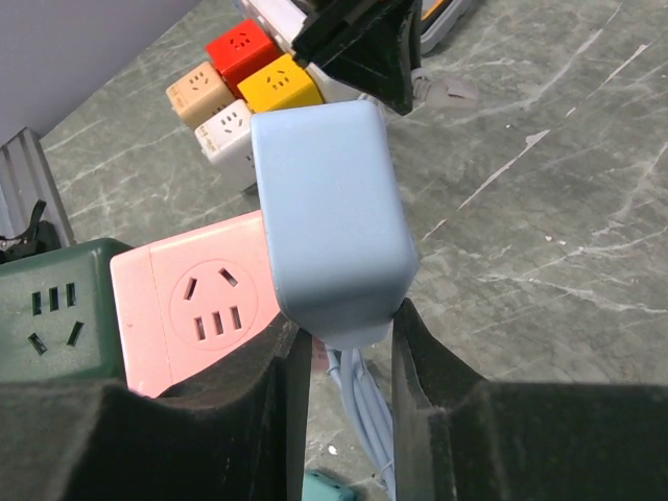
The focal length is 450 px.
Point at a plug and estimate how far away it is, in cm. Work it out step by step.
Location: (198, 94)
Endpoints: (176, 111), (222, 79)
Span in pixels = sqrt((222 - 176)^2 + (111 - 79)^2) = 56 px
True span: about 5.7 cm
Depth = focal length * true span / span in pixels = 450 * 5.7 / 56 = 45.8 cm
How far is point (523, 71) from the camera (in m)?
0.411
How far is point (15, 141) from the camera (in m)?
0.638
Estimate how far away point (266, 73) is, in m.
0.424
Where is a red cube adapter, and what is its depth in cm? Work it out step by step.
Location: (241, 51)
Endpoints: (219, 73), (268, 36)
Span in pixels = sqrt((268 - 219)^2 + (73 - 36)^2) = 61 px
True span: about 6.0 cm
Depth = focal length * true span / span in pixels = 450 * 6.0 / 61 = 44.3 cm
